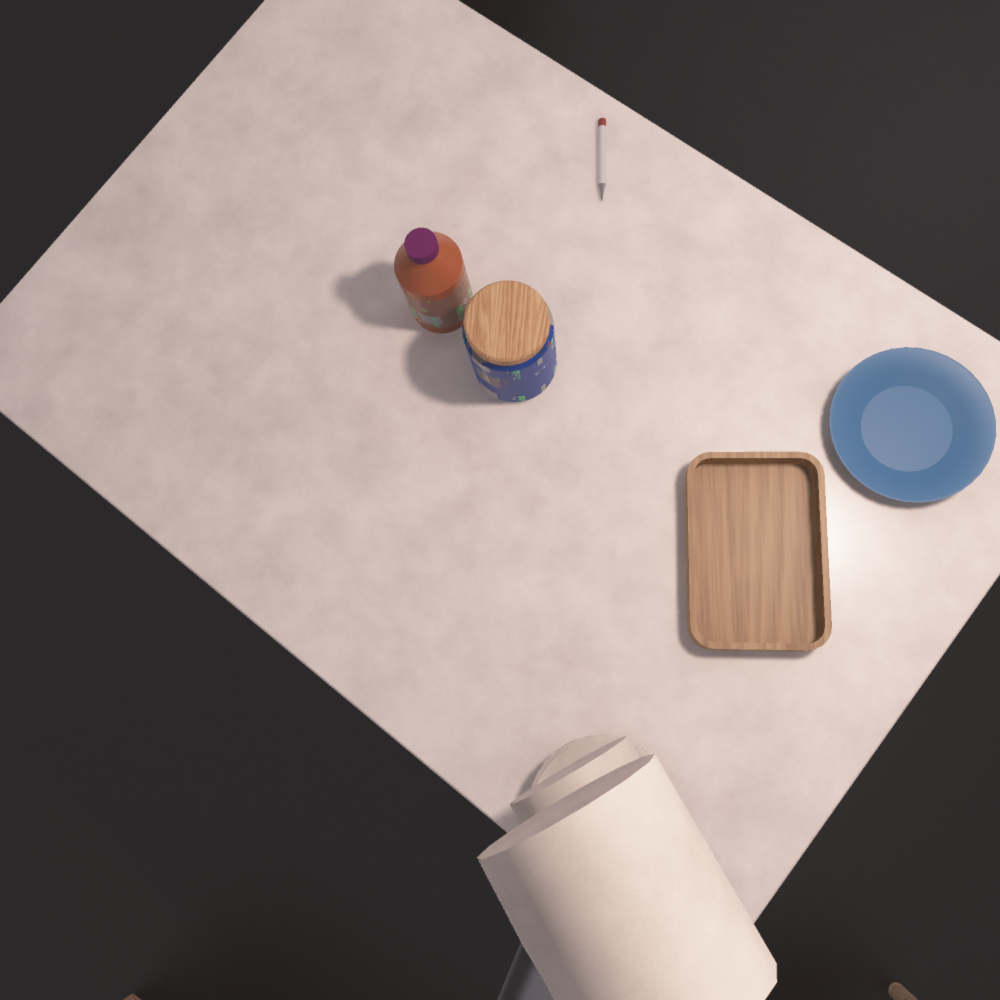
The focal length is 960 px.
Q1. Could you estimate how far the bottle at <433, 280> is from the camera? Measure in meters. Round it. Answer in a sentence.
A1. I'd estimate 0.89 m.

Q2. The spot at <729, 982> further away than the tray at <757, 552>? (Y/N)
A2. N

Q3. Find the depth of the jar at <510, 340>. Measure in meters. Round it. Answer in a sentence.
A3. It's about 0.86 m away.

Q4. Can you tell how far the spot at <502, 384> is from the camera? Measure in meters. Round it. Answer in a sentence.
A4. Its depth is about 0.91 m.

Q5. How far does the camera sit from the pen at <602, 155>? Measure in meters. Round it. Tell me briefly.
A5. 1.01 m, roughly.

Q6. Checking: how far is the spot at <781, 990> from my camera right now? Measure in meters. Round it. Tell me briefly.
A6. About 1.71 m.

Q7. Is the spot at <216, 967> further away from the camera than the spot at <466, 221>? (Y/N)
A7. Y

